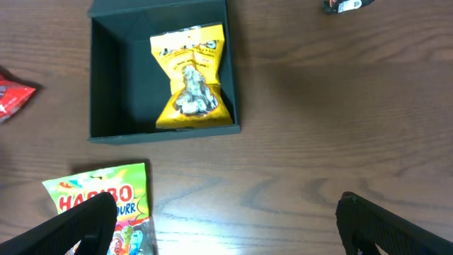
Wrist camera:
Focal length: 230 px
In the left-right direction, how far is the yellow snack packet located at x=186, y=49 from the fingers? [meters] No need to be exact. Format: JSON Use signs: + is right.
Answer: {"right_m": -0.06}
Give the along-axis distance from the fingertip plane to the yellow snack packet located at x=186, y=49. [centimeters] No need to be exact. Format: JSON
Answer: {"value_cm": 29}
